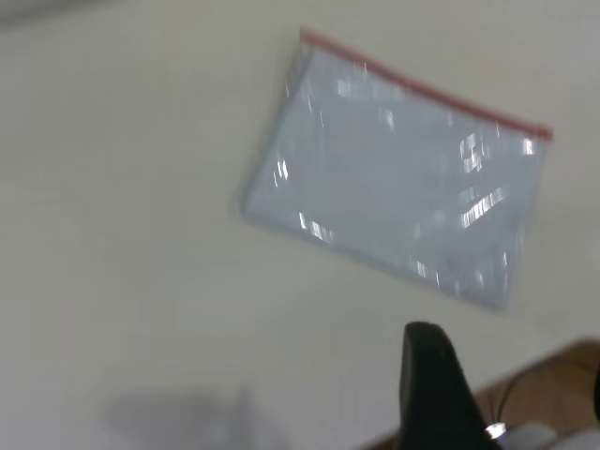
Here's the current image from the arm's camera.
Q: Grasp planning: width of the bag seen at (404, 177) (m)? Return JSON.
A: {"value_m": 0.317}
Q: I'd like the distance from the camera to the bag seen at (404, 177). [m] Return JSON.
A: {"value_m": 0.662}
